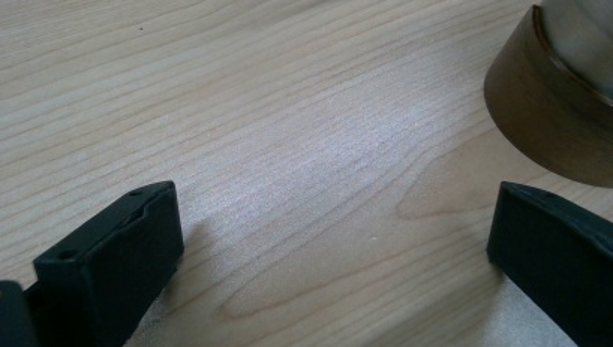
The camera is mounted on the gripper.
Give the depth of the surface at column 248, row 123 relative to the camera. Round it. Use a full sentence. The surface at column 248, row 123 lies at roughly 12 centimeters from the camera.
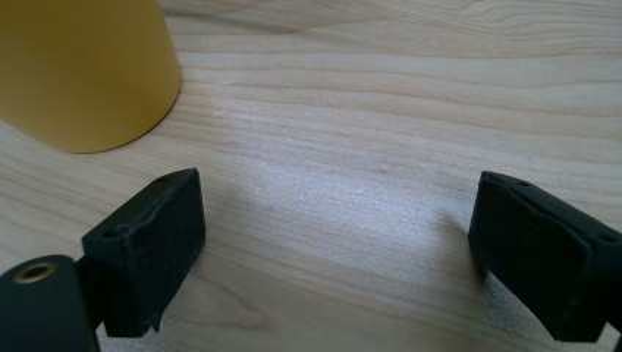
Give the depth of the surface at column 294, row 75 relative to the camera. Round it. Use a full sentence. The surface at column 294, row 75 lies at roughly 13 centimeters from the camera.
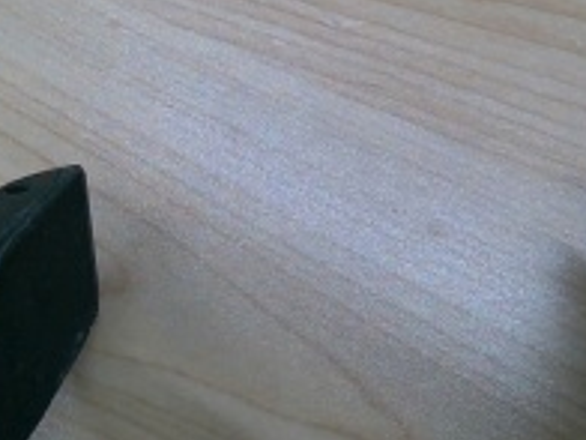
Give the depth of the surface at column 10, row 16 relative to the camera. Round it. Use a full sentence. The surface at column 10, row 16 lies at roughly 13 centimeters from the camera.
